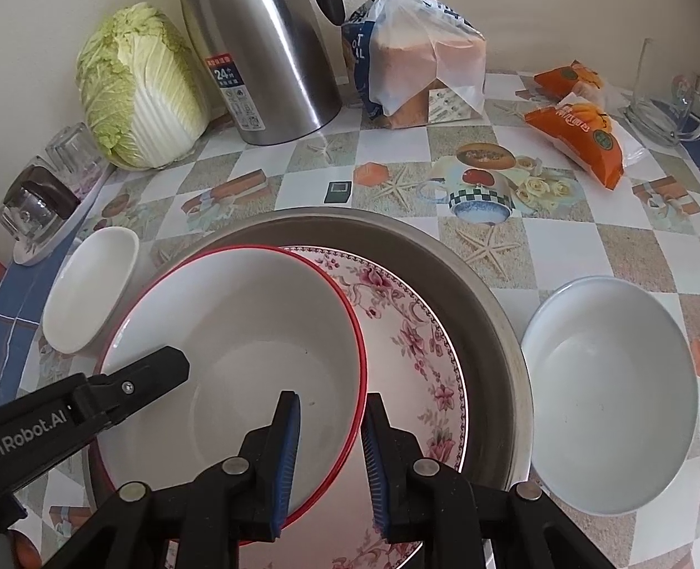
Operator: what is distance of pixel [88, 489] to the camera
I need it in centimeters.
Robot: 11.9 centimeters
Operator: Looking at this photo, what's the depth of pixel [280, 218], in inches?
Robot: 7.8 inches
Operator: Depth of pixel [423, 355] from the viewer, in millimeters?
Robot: 149 millimeters
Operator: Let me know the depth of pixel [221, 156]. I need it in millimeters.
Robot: 356 millimeters
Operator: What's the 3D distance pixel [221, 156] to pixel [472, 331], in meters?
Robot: 0.340 meters
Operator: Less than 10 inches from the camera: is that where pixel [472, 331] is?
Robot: yep
